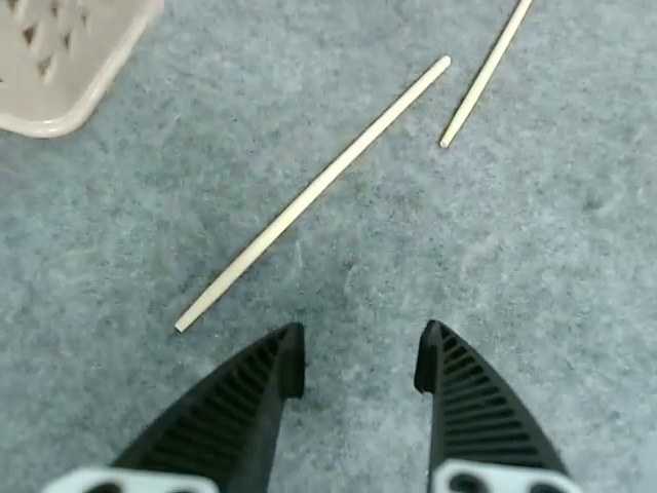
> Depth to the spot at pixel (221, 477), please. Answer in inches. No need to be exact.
3 in
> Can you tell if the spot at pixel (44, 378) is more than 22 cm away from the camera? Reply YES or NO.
NO
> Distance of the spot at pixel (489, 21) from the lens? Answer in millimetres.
264 mm
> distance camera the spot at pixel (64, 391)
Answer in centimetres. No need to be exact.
16 cm
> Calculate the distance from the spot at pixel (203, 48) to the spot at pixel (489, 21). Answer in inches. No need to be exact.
6 in
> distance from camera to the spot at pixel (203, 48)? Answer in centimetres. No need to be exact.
24 cm
